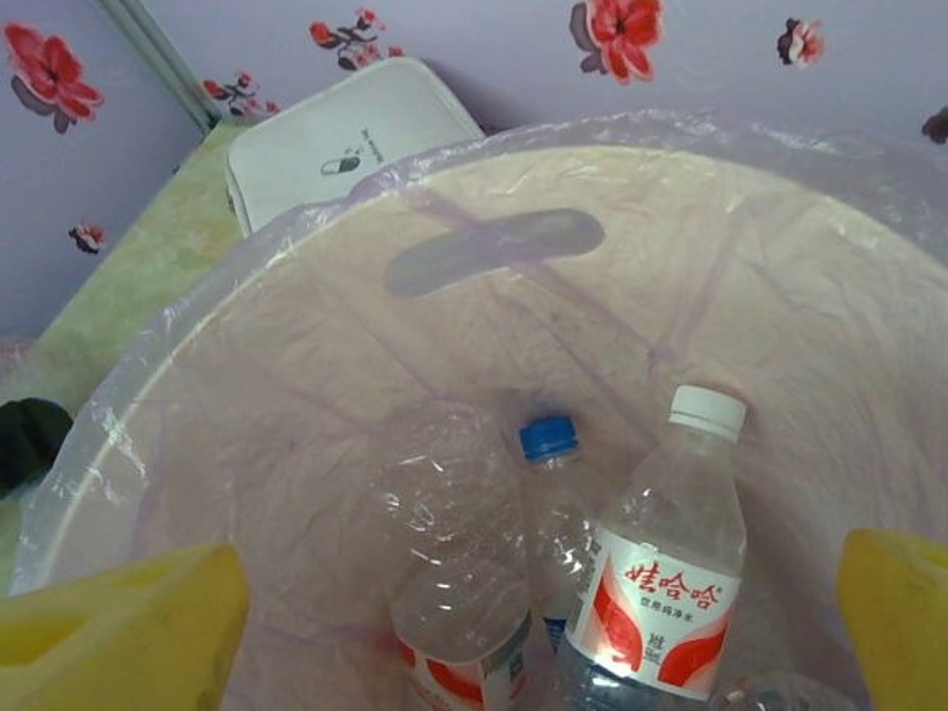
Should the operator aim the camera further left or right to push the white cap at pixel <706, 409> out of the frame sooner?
Left
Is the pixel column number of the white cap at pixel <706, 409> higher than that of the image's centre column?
Yes
